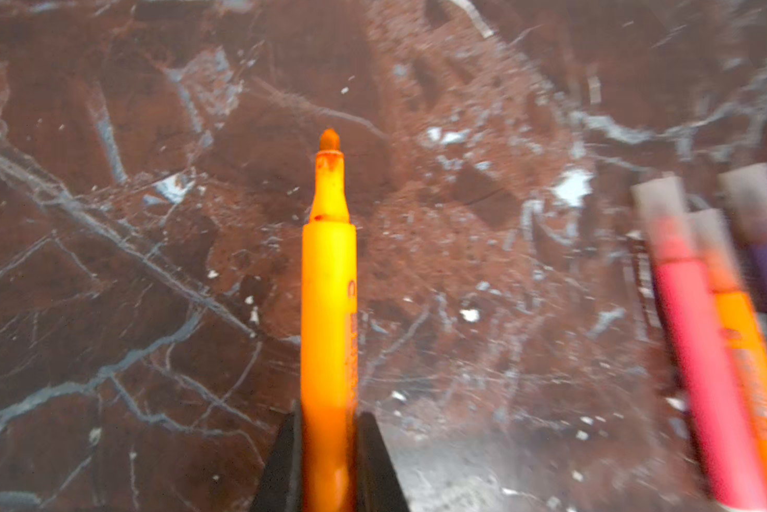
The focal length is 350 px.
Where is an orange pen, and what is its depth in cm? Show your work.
Location: (328, 378)
Edge pixels: (301, 338), (357, 338)
Size in the image = 357 − 301 = 56 px
Real size ≈ 1.4 cm
Distance from the camera = focal length × real size ÷ size in the image = 350 × 1.4 ÷ 56 = 8.7 cm
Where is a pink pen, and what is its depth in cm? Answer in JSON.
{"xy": [723, 425], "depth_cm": 14.3}
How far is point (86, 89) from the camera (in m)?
0.127
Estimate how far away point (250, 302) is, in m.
0.125
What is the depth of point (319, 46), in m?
0.148
